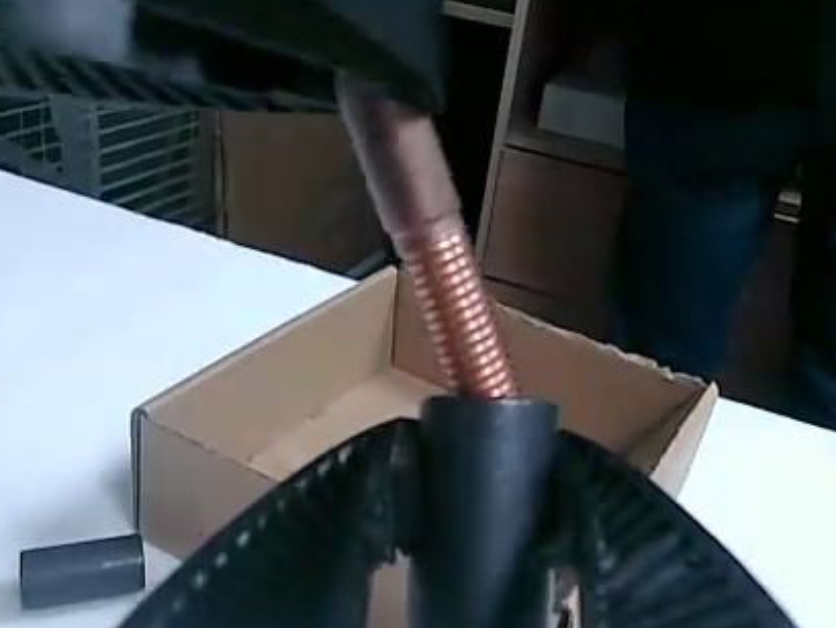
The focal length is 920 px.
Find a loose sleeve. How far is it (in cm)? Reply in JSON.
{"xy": [84, 567], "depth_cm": 27.8}
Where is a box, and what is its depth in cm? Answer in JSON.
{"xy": [234, 430], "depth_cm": 33.3}
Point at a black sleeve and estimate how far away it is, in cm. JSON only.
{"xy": [481, 534], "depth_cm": 12.4}
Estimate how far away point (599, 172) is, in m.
1.085
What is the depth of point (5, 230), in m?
0.511
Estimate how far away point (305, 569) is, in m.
0.100
